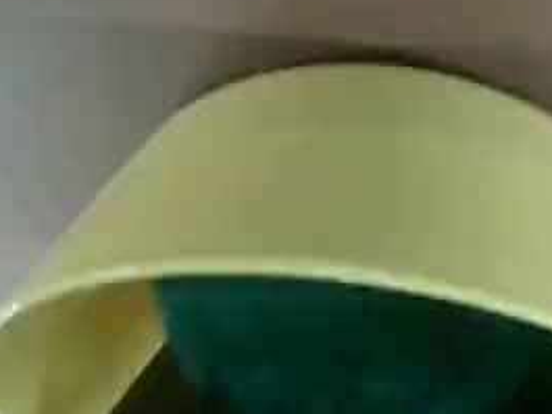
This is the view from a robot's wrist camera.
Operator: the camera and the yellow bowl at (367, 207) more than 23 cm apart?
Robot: No.
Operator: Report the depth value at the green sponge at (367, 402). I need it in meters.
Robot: 0.122 m or so.
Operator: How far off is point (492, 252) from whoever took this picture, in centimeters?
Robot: Looks like 9.1 cm.
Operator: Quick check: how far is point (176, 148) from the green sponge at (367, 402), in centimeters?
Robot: 4.6 cm or so.
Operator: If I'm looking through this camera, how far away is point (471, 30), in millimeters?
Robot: Close to 115 mm.
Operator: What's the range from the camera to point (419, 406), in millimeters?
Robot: Its depth is about 121 mm.
